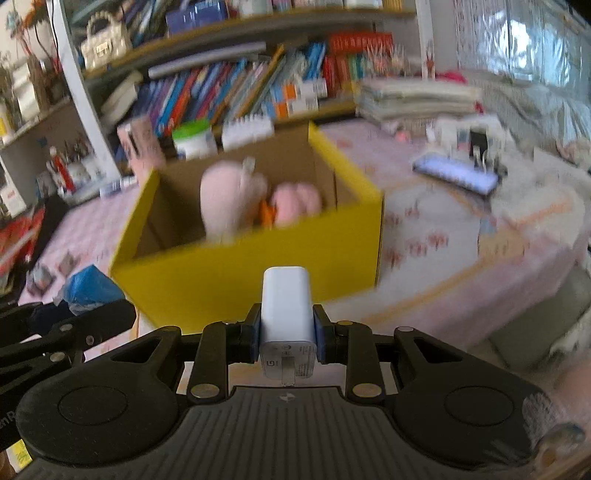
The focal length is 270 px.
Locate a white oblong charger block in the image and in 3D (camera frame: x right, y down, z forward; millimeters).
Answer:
(286, 314), at (1, 30, 117)

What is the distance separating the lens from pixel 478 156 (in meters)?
0.413

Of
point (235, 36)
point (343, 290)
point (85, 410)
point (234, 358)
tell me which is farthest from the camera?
point (235, 36)

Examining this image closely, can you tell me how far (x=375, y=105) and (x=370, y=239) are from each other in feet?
1.499

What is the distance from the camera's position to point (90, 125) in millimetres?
519

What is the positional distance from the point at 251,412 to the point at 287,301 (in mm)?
75

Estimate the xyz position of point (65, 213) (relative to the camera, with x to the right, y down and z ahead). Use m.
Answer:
(-0.662, -0.097, 0.636)

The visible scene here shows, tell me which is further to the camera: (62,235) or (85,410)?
(62,235)

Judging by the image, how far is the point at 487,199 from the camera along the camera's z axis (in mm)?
359

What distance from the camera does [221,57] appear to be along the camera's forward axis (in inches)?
22.88

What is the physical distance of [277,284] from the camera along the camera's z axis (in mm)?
132

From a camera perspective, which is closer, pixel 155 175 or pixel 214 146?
pixel 155 175

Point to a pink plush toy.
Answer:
[229, 199]

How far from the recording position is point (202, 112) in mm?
669

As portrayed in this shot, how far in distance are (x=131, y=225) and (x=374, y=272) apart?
0.258m

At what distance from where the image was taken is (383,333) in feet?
0.819

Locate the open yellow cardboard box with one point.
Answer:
(258, 273)

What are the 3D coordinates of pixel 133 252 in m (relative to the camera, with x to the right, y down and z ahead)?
(-0.153, 0.007, 0.250)

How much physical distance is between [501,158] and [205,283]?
0.589 metres

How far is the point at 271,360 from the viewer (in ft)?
0.361
